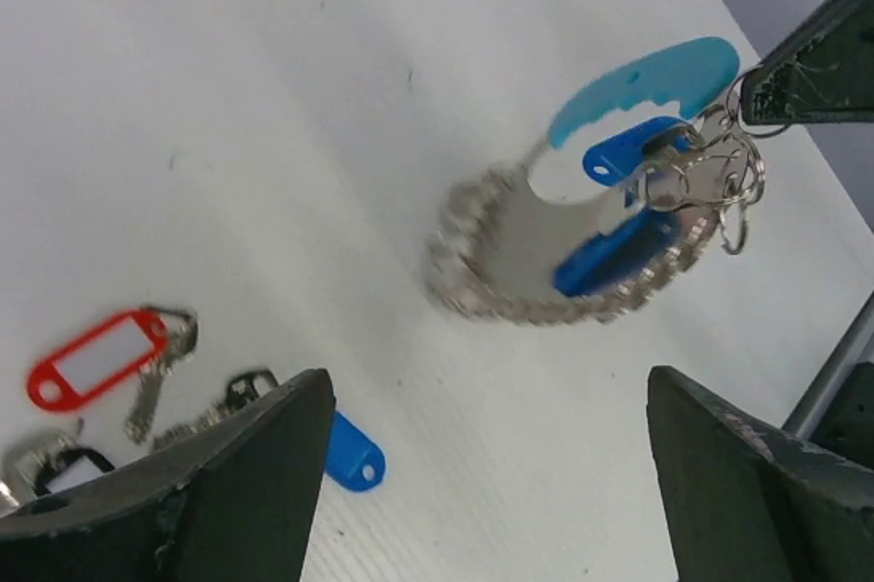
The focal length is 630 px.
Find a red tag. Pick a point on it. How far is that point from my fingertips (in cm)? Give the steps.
Where the fingertips would meet: at (487, 381), depth ≈ 14.9 cm
Red tag: at (108, 353), depth ≈ 22.7 cm
Forward = object depth − fingertip depth = 22.7 − 14.9 = 7.8 cm
Right of the fingertips ≈ -14.0 cm
Down from the fingertips ≈ 0.0 cm
Straight-line distance = √(forward² + right² + down²) = √(7.8² + (-14.0)² + 0.0²) = 16.0 cm
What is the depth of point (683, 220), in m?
0.190
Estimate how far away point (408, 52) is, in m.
0.352
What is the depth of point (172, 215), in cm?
25.7
